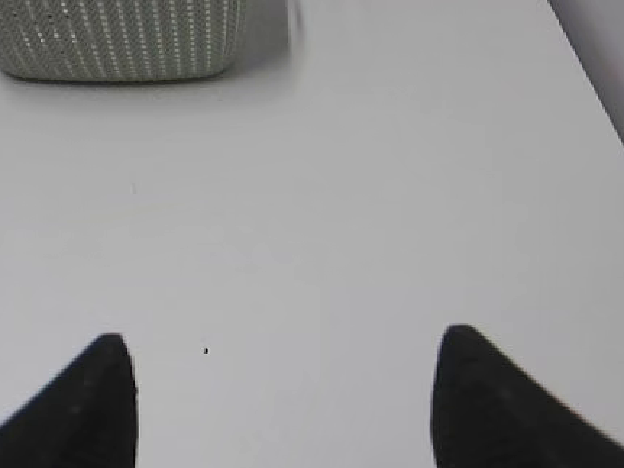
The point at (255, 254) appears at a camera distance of 0.413 metres.
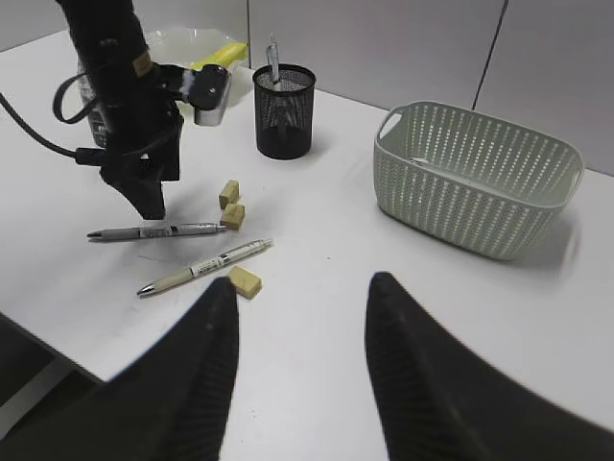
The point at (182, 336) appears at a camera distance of 0.088 metres.
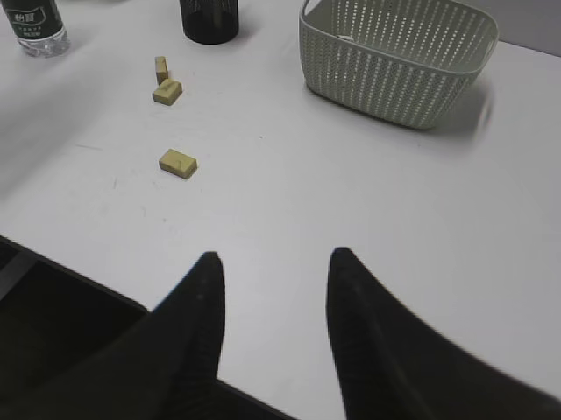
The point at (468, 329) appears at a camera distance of 0.351 metres.
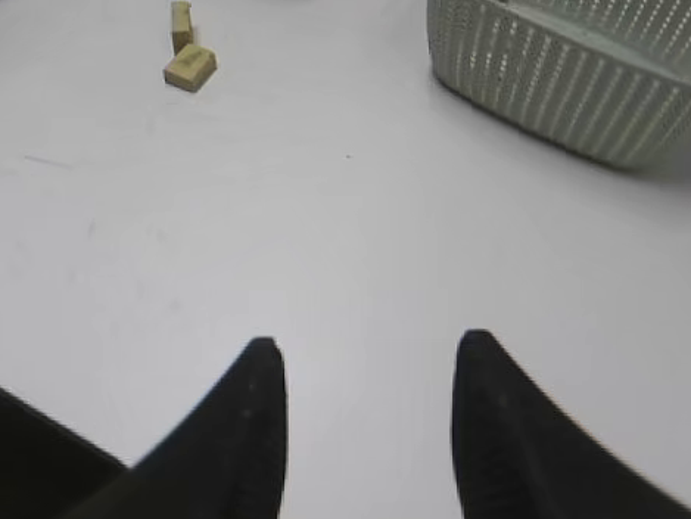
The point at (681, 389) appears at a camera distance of 0.389 metres.
